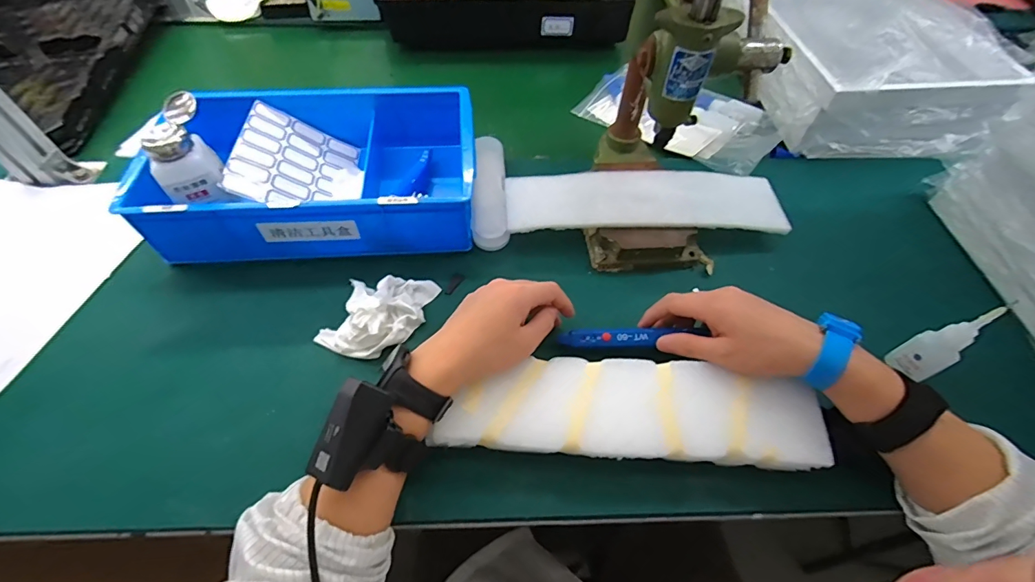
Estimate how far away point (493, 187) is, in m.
0.568
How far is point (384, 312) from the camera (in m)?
0.451
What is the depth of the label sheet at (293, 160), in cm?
54.3
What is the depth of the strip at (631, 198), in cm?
55.0
